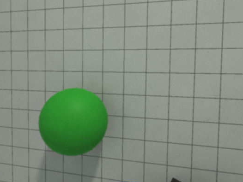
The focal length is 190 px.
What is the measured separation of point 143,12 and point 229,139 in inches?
6.24

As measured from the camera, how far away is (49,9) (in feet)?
0.764

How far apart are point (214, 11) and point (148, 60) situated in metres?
0.080

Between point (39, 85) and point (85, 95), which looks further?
point (39, 85)

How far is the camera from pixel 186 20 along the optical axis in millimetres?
194

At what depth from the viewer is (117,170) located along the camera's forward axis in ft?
0.744

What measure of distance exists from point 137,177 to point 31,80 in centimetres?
17.4

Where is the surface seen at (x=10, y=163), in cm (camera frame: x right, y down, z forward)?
(-14.7, 9.6, 26.6)

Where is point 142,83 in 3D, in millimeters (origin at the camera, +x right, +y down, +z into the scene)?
(23, -9, 211)

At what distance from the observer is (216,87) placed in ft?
0.629

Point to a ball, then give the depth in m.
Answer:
(73, 121), 0.166 m

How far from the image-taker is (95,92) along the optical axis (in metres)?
0.226

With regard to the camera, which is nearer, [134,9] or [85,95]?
[85,95]

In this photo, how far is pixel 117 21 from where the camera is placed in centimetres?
21.2

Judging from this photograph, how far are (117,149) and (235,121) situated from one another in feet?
0.417

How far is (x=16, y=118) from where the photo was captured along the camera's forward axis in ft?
0.845

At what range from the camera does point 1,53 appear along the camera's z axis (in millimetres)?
256
